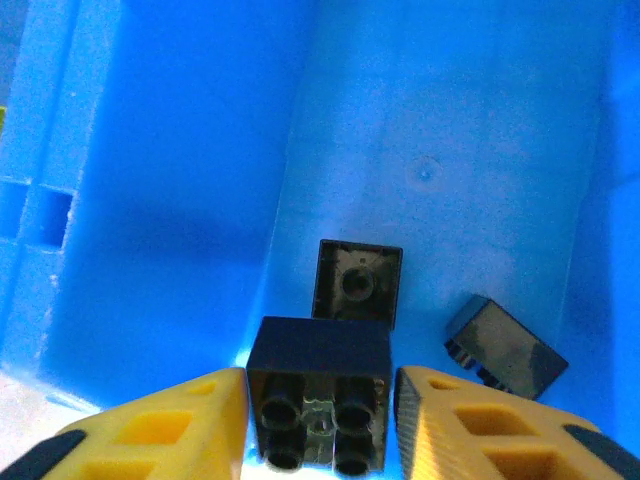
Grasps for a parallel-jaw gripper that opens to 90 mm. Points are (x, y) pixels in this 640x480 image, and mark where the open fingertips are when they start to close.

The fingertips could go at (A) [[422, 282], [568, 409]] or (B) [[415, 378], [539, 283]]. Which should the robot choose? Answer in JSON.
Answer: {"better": "B", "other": "blocked"}

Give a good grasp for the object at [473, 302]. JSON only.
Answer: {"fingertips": [[449, 391], [530, 299]]}

